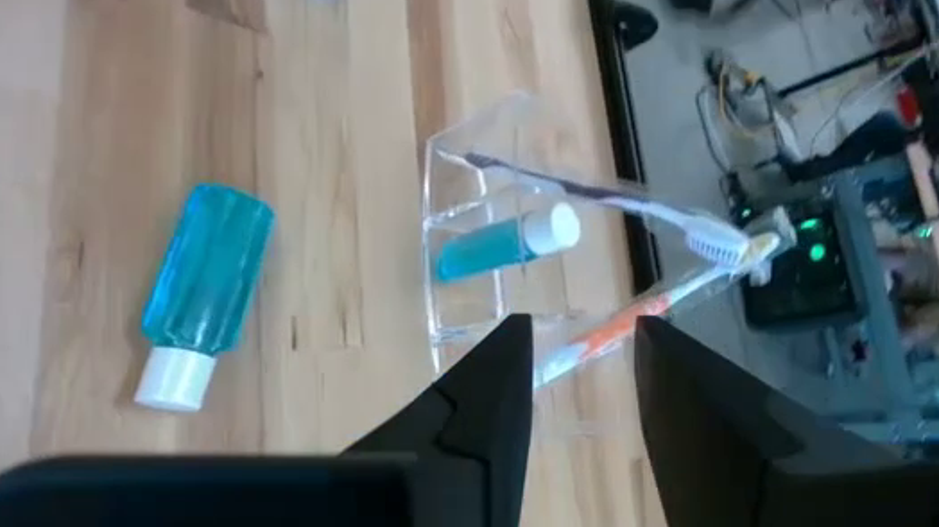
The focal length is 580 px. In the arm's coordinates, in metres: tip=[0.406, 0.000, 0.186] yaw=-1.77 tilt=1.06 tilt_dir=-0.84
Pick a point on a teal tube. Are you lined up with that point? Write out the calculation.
Teal tube: at (203, 294)
Spot straight below the gripper: (199, 420)
Gap right in the picture: about -0.015 m
Gap up in the picture: about 0.046 m
Picture right, in the arm's axes = (cos(yaw), sin(yaw)) = (cos(-1.77), sin(-1.77)) = (-0.198, -0.980)
Picture up, in the arm's axes = (-sin(yaw), cos(yaw)) = (0.980, -0.198)
Move = gap right * picture right + gap up * picture up = -0.015 * (-0.198, -0.980) + 0.046 * (0.980, -0.198) = (0.048, 0.006) m
Goal = tip + move = (0.406, 0.000) + (0.048, 0.006) = (0.454, 0.006) m
Length of the move = sqrt(0.048^2 + 0.006^2) = 0.048 m
Lined up (within 0.02 m)? 0.048 >= 0.02, so no
